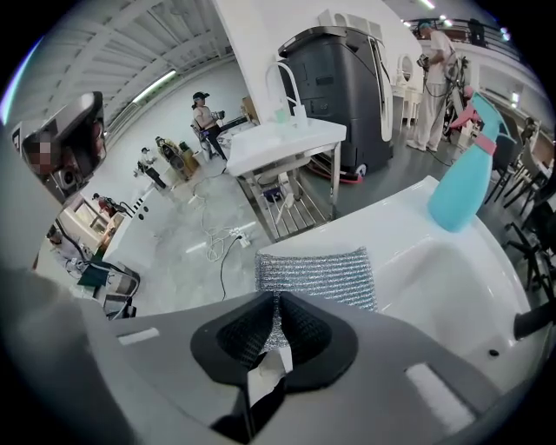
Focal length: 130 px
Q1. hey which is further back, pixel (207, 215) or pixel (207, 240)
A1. Pixel (207, 215)

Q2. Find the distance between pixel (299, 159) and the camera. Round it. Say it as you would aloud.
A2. Forty-nine centimetres

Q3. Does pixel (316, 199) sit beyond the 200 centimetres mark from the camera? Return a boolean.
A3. False

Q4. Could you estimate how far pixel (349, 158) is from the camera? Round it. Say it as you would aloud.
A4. Seventy-nine centimetres

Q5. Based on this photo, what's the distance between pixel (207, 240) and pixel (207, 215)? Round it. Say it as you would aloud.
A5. Forty-six centimetres

